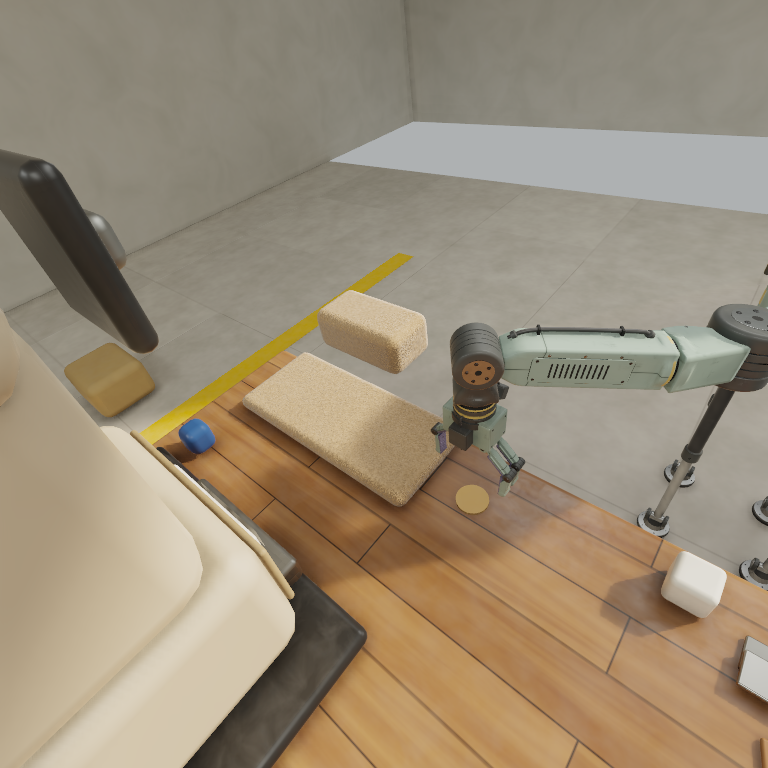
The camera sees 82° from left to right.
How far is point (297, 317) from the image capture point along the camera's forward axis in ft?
9.24

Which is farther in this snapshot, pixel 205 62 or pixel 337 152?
pixel 337 152

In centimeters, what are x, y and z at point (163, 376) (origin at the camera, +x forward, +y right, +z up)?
(254.9, -126.9, 4.3)

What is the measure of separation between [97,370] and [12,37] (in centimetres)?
253.2

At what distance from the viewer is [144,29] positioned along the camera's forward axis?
11.383 feet

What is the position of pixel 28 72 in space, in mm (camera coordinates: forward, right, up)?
(3065, -2461, 2156)

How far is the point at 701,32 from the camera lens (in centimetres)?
381.7

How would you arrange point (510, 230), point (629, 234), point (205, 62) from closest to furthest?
point (629, 234) → point (510, 230) → point (205, 62)

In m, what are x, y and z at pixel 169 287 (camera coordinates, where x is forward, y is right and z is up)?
(3.380, -1.637, 0.737)

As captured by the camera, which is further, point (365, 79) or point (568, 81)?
point (365, 79)

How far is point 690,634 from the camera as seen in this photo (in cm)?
61.3

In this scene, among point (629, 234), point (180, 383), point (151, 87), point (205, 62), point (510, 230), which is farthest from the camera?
point (205, 62)

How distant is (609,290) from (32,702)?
9.314 feet

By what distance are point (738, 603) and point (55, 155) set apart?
4.51 m

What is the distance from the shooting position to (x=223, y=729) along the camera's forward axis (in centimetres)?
58.1

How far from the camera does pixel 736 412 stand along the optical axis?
5.970 feet

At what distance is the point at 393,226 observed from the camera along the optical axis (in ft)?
11.94

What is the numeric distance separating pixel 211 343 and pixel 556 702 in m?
2.60

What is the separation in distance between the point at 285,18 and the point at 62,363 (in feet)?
12.64

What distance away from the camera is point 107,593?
363 mm

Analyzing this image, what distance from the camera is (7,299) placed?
11.237 feet

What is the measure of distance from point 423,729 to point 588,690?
22.3 centimetres

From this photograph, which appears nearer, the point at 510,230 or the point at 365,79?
the point at 510,230
